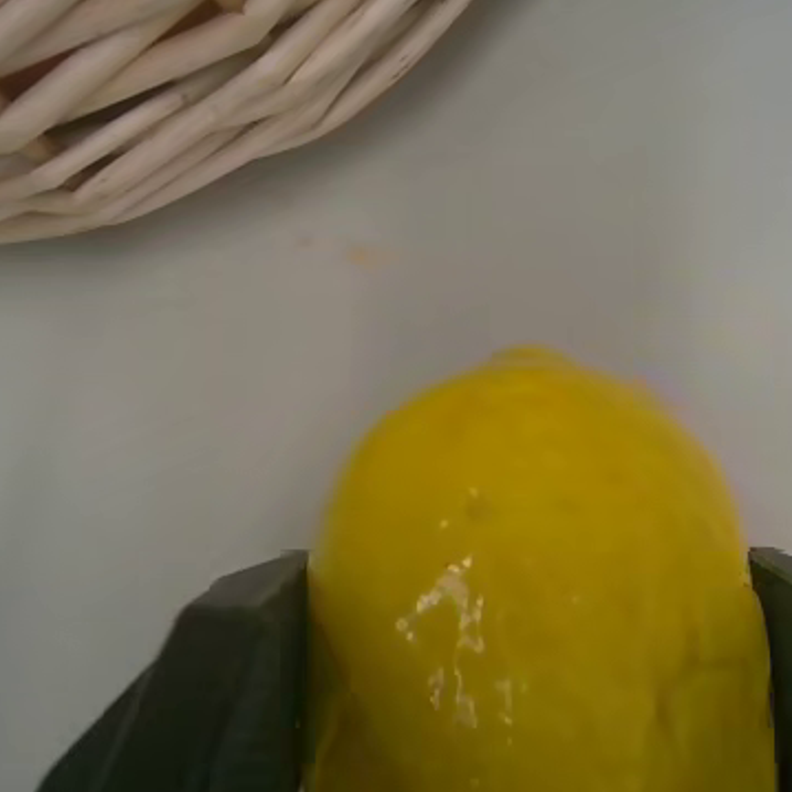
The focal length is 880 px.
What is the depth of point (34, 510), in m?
0.143
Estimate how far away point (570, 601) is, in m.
0.073
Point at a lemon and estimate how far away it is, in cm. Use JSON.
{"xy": [543, 771], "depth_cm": 7.1}
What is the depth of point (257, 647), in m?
0.068
